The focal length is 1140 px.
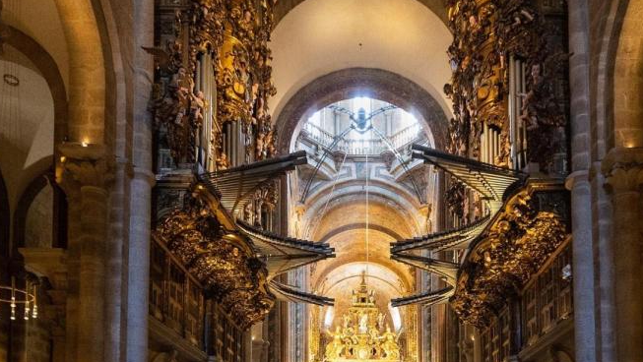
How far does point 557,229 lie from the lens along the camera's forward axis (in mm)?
19441

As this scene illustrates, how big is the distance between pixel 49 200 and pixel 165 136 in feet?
26.6

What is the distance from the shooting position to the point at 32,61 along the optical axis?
20.2 m

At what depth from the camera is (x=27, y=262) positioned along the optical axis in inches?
707

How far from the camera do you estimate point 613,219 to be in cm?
1665

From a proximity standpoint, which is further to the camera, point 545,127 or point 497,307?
point 497,307

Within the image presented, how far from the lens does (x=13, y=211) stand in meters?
24.6

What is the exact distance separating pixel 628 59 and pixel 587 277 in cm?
337

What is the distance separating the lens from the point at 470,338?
35.5 metres

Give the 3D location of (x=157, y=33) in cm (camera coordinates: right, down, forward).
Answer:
(-280, -250, 1964)

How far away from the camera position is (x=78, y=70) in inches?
674

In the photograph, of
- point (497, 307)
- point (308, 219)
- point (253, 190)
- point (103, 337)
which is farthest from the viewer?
point (308, 219)

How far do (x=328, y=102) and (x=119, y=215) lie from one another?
85.0ft

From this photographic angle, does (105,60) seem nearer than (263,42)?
Yes

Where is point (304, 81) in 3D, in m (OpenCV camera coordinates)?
(-0.61, -3.68, 42.22)

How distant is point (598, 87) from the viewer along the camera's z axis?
683 inches

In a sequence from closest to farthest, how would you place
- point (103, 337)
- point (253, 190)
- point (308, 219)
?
point (103, 337), point (253, 190), point (308, 219)

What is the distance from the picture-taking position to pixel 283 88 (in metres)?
40.9

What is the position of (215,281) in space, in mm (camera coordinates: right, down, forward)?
(-2378, 2260, 25621)

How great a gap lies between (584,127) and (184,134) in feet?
21.7

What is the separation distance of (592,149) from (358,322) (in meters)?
43.9

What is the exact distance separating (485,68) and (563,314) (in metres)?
6.25

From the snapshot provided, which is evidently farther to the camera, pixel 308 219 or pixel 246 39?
pixel 308 219
